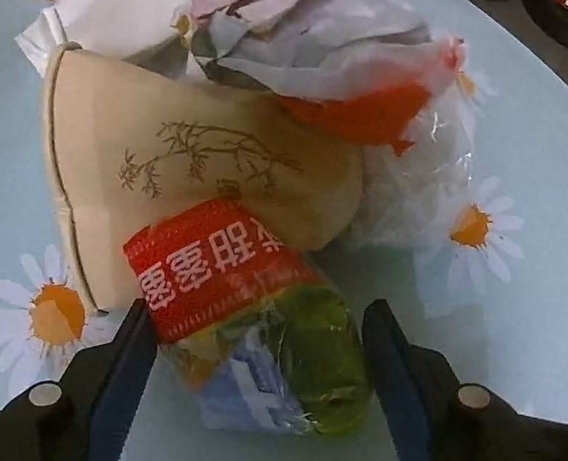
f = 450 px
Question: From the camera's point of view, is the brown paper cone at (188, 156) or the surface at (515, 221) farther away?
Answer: Given the surface at (515, 221) and the brown paper cone at (188, 156), the farther one from the lens is the surface at (515, 221).

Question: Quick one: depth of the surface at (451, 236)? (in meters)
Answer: In camera coordinates, the surface at (451, 236) has a depth of 0.153 m.

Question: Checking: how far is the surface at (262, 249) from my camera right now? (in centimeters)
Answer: The depth of the surface at (262, 249) is 10.1 cm.

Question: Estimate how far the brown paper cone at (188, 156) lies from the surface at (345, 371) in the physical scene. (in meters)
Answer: Going straight from the surface at (345, 371) to the brown paper cone at (188, 156) covers 0.063 m.

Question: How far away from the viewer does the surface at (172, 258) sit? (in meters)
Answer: From the lens, the surface at (172, 258) is about 0.102 m away.

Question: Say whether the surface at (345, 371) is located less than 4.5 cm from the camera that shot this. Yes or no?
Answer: No

